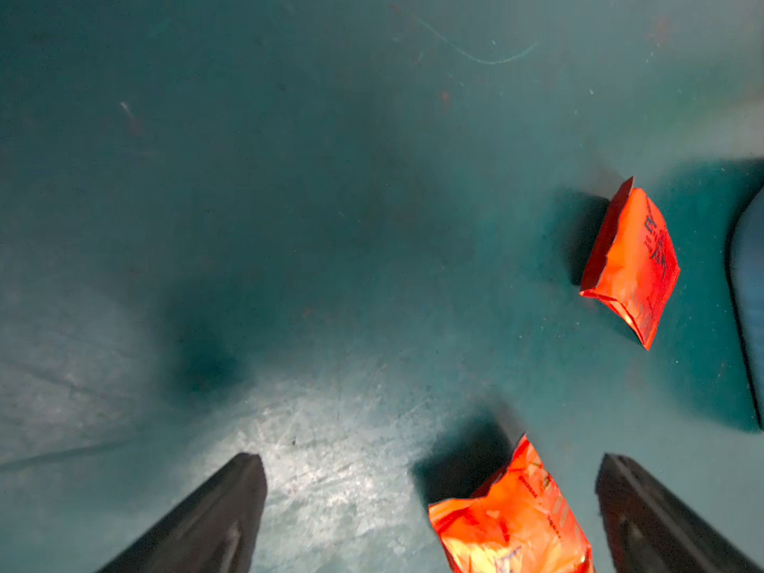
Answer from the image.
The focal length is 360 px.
In this image, how far are the gripper's fingertips from the orange tea bag at pixel column 514, row 541 (cm)? Just the number.
Answer: 7.7
In this image, how far are the gripper's fingertips from the red packet at pixel column 631, row 274 (cm)? Just the number.
Answer: 13.3
